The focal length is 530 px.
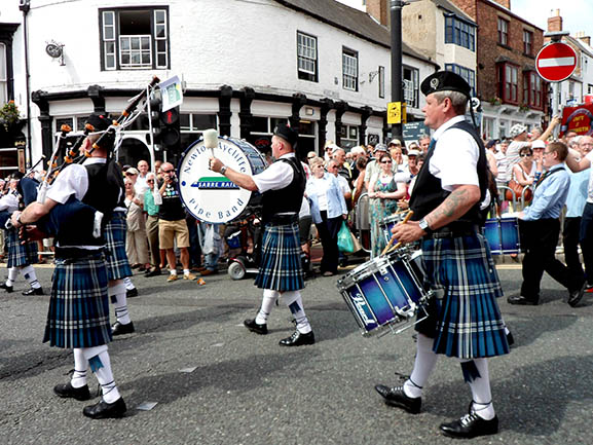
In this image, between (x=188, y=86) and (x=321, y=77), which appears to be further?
(x=321, y=77)

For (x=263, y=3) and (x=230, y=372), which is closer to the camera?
(x=230, y=372)

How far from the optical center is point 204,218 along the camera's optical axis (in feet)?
22.5

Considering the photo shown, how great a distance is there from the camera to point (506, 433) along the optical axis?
302 cm

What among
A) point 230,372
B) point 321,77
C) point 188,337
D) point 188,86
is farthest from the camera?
point 321,77

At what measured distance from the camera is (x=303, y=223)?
8.33 meters

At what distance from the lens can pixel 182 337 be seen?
16.9 feet

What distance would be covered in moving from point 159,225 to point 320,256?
10.6 feet

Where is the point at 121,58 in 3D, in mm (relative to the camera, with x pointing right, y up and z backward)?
(-5322, 5008, -16157)

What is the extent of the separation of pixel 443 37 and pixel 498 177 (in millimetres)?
18962

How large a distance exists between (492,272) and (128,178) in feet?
25.7

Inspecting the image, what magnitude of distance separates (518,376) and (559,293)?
3062 millimetres

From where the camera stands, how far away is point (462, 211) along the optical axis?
9.01ft

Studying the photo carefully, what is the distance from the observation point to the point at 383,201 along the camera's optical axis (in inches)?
295

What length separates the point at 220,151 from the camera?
21.6ft

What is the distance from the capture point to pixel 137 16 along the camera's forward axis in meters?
16.5

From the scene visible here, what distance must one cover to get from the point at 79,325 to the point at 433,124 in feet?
8.30

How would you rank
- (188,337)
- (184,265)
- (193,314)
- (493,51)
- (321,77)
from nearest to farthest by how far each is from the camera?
(188,337) < (193,314) < (184,265) < (321,77) < (493,51)

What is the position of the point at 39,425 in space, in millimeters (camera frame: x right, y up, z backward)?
(-1601, -1268, -3301)

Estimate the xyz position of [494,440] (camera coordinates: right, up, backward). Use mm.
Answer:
(1096, -1205, -2951)

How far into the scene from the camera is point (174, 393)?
12.3ft

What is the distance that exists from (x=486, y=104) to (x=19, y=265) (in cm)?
2814

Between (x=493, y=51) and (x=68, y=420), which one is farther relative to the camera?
(x=493, y=51)
